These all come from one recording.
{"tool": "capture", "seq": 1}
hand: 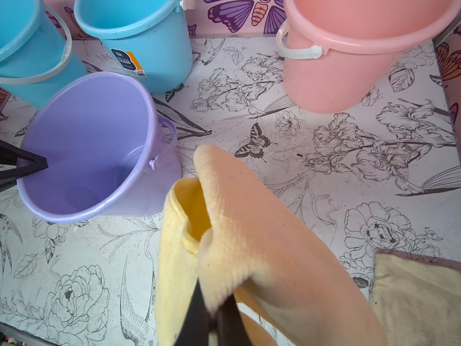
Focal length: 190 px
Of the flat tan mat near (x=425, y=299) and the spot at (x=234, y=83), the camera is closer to the flat tan mat near (x=425, y=299).
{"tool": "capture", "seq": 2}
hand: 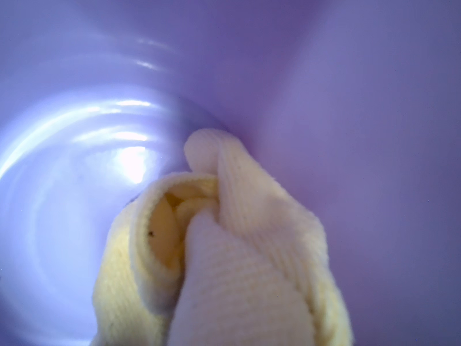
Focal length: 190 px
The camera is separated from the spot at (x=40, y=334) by 3.8in.
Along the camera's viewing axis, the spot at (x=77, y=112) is 3.0in out.
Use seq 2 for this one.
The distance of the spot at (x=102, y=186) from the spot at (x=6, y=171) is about 1.5in.
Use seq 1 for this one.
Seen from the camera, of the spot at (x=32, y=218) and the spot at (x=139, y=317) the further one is the spot at (x=32, y=218).
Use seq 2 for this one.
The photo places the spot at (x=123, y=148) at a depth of 3.4in.
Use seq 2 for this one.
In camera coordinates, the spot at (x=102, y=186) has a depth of 3.4in.
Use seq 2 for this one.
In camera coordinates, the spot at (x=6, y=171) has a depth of 2.9in.
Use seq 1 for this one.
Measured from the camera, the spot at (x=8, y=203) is 16.3in away.
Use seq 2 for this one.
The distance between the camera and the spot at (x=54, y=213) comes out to 3.3in.
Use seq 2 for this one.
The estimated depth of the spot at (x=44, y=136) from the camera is 3.0in.
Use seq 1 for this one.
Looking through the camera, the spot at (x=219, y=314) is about 2.5in away.
